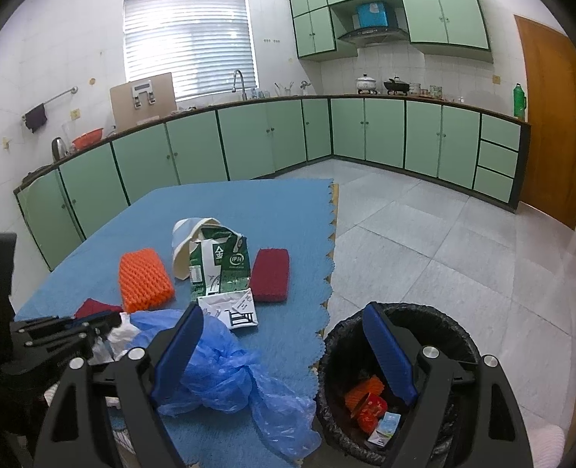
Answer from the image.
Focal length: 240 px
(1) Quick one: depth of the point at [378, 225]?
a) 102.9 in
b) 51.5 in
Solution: b
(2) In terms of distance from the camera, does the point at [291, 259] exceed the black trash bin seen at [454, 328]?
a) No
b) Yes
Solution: a
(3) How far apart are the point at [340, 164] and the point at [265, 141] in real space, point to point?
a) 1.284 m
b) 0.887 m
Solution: b
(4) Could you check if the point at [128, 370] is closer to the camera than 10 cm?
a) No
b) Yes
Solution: b
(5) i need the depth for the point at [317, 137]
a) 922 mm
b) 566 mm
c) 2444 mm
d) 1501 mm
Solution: c
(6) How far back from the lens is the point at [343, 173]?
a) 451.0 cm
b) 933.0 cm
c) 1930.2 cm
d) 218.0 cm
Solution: d
